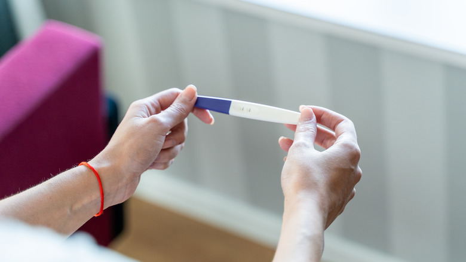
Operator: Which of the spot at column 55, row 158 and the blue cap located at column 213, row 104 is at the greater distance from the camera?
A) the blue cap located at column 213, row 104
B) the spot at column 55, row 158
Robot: B) the spot at column 55, row 158
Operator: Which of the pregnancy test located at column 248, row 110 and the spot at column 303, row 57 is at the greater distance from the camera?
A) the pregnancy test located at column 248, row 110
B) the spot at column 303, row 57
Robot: B) the spot at column 303, row 57
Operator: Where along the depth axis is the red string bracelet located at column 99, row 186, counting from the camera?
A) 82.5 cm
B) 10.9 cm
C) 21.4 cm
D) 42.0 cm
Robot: A) 82.5 cm
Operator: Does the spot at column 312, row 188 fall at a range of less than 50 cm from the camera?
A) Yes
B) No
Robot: B) No
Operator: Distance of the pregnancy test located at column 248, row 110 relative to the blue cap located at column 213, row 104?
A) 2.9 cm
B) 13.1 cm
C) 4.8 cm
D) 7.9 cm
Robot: C) 4.8 cm
